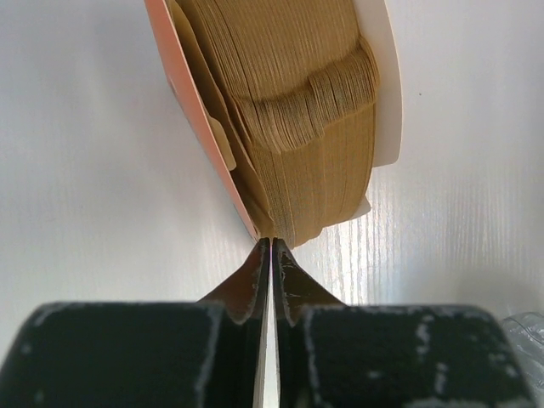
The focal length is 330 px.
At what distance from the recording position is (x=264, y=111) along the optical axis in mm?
108

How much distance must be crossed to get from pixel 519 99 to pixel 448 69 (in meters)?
0.061

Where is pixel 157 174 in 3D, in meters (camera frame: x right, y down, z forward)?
(-0.073, -0.020, 0.205)

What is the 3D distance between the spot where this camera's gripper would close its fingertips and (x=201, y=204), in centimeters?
7.9

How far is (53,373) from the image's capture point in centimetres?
3.1

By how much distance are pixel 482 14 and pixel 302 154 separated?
0.671ft

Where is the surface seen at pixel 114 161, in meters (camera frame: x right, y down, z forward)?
(-0.097, -0.027, 0.200)

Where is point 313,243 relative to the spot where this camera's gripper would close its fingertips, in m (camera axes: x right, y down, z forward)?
(0.028, 0.007, 0.076)

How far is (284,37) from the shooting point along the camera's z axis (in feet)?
0.343

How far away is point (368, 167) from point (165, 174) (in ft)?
0.411

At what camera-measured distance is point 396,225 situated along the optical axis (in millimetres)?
234

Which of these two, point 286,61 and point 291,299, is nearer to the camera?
point 291,299

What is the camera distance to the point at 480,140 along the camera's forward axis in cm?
23.7

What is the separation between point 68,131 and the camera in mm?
195

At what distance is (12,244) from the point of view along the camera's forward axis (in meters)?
0.197

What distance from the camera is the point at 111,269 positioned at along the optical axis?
0.207 metres

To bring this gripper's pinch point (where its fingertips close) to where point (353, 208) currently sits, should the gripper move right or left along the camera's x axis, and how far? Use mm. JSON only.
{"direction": "right", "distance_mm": 41}

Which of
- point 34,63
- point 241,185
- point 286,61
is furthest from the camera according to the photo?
point 34,63

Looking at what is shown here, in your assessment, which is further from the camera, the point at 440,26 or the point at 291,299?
the point at 440,26

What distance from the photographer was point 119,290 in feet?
0.686

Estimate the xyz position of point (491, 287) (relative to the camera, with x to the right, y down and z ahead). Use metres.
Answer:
(0.167, 0.062, 0.253)

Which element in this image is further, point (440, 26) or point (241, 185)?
point (440, 26)

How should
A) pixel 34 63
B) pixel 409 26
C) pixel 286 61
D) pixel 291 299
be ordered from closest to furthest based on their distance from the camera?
pixel 291 299 → pixel 286 61 → pixel 34 63 → pixel 409 26

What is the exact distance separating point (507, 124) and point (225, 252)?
222 millimetres

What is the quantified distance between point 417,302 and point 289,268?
17.8 centimetres

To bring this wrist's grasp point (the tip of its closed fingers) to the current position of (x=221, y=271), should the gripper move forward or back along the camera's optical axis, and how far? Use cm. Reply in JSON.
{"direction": "forward", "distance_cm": 6.9}

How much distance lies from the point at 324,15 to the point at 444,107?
0.527ft
